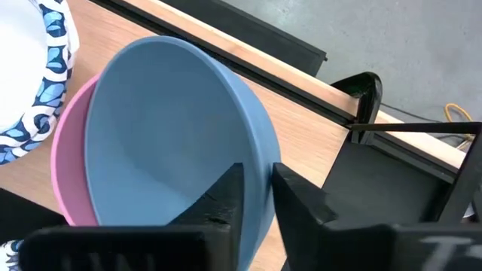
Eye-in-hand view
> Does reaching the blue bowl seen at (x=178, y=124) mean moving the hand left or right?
left
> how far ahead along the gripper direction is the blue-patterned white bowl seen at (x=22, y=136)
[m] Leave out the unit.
0.076
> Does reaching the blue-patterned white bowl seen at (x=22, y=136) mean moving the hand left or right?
left
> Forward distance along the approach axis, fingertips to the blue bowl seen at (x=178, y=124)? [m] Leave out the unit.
0.061
